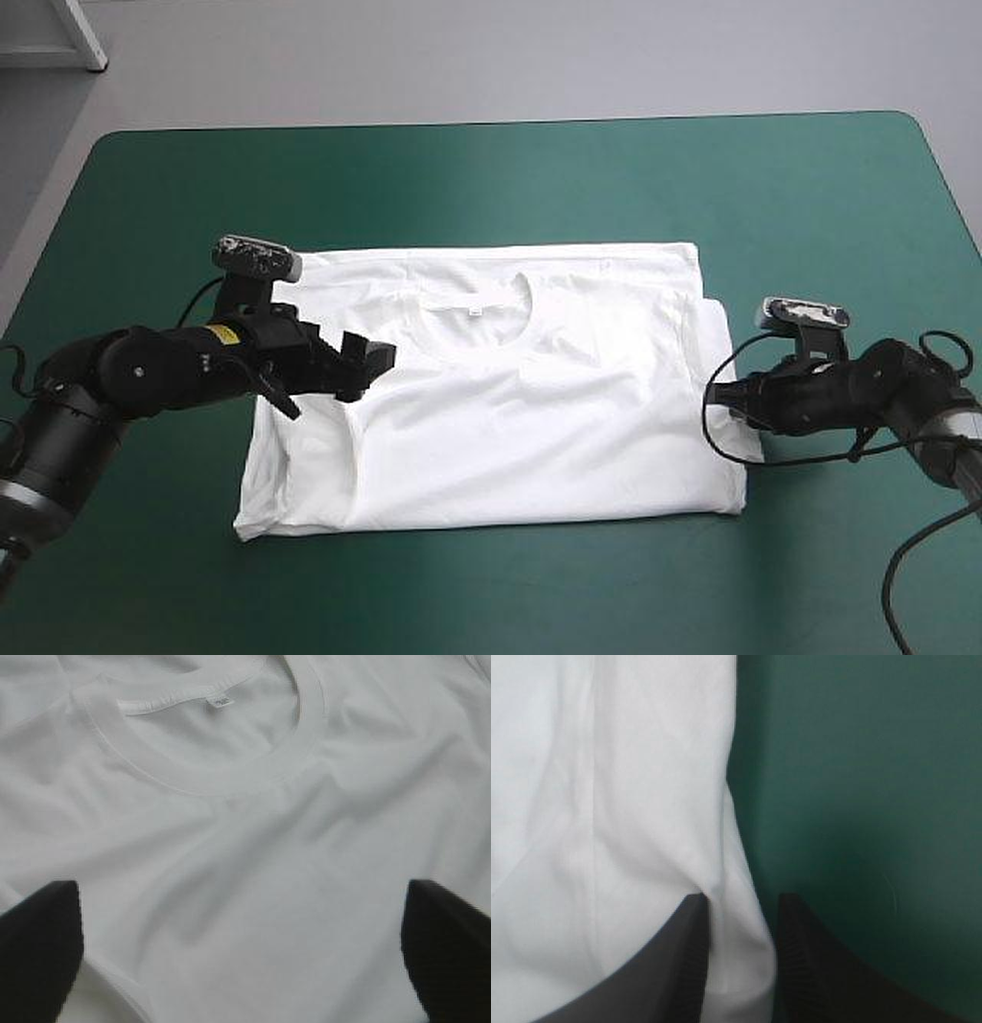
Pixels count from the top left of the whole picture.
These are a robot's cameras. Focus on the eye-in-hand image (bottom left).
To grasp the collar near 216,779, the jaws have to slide left.
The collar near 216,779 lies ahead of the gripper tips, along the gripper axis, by 20.6 centimeters.
